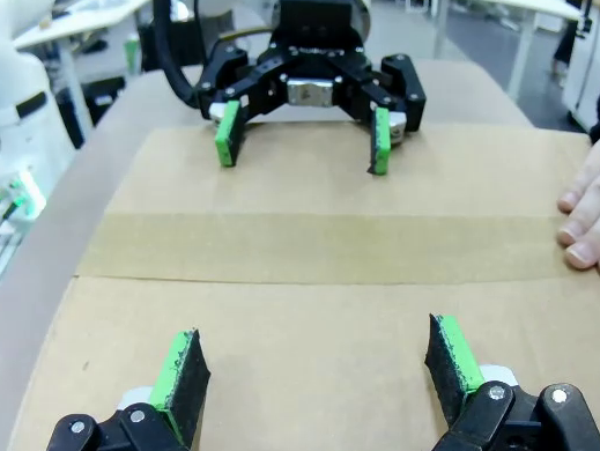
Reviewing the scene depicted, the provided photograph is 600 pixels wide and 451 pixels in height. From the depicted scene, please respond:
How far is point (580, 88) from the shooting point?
210.0 cm

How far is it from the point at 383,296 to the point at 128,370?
4.12 inches

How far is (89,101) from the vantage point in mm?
1617

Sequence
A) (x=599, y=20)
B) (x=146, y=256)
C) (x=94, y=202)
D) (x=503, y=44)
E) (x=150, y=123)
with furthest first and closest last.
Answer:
(x=503, y=44)
(x=599, y=20)
(x=150, y=123)
(x=94, y=202)
(x=146, y=256)

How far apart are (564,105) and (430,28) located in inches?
65.52

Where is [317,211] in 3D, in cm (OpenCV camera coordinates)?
(0.9, -0.8, 21.9)

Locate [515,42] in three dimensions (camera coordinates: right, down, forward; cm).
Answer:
(208.0, -179.0, 345.0)

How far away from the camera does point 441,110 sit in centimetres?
52.2

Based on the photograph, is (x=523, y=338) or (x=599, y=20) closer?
(x=523, y=338)

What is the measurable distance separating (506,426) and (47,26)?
196.8 centimetres

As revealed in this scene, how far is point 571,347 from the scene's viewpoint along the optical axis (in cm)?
14.1

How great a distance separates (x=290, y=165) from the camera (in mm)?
250

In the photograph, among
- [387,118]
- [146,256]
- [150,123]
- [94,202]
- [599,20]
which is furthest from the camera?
[599,20]

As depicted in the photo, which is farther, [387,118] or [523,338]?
[387,118]

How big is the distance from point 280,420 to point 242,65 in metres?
0.24

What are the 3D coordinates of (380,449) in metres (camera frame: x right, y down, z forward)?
(0.026, 0.072, 0.121)

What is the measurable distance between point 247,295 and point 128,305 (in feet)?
0.17

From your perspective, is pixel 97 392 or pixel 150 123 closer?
pixel 97 392

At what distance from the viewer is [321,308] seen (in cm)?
16.5

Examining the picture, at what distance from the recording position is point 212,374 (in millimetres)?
144

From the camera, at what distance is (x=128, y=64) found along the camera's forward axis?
267.2 cm

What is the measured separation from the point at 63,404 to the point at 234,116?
185 mm

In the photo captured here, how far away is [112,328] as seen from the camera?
6.22 inches
